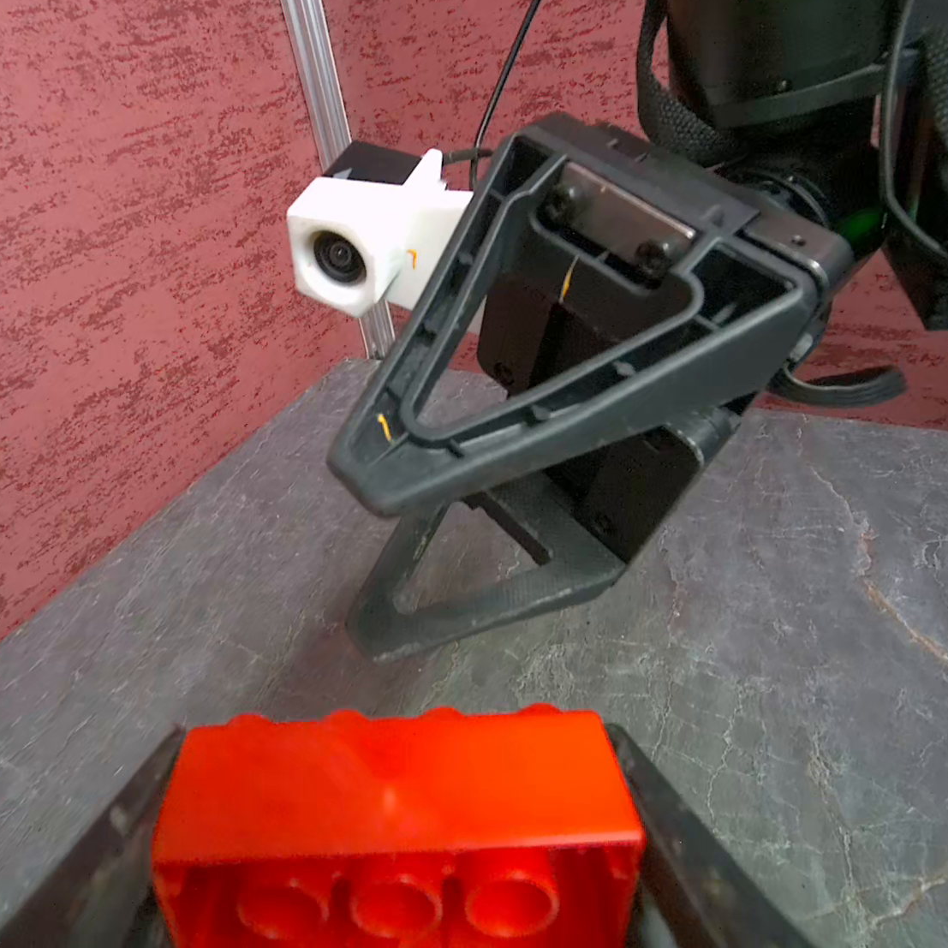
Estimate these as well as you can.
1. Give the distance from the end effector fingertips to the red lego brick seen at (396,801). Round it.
The distance separating the red lego brick seen at (396,801) from the fingertips is 2 centimeters.
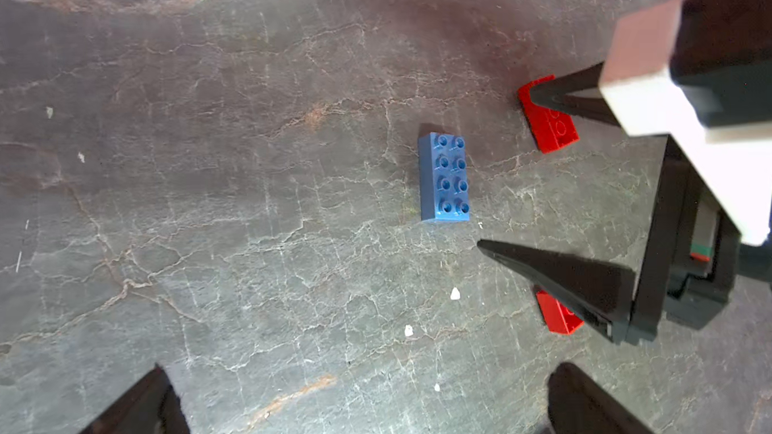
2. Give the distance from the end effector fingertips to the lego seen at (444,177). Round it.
The distance separating the lego seen at (444,177) from the fingertips is 21 centimeters.
